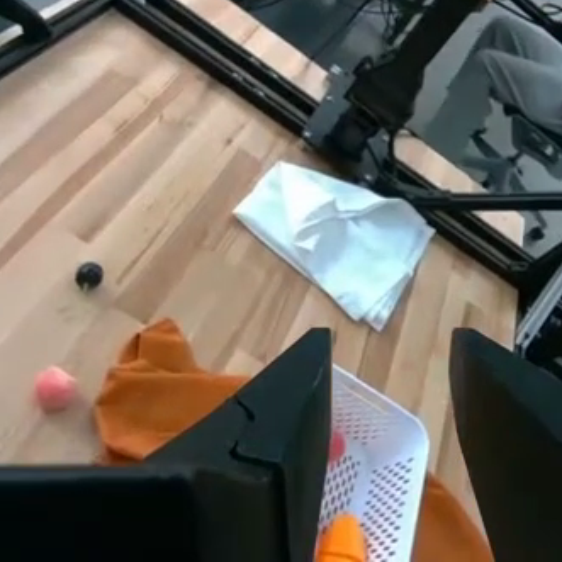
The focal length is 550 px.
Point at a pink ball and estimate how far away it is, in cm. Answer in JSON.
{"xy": [53, 386], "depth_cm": 44.3}
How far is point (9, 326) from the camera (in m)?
0.472
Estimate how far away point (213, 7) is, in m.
0.841
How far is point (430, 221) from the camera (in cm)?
84.9
